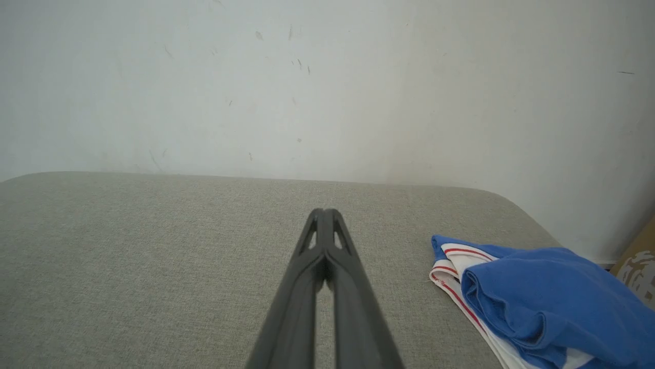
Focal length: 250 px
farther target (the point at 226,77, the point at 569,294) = point at 226,77
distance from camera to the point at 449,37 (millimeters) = 476
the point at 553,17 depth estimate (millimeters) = 443
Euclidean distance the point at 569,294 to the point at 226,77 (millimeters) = 644
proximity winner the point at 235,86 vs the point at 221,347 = point at 221,347
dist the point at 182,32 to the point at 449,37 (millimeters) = 531
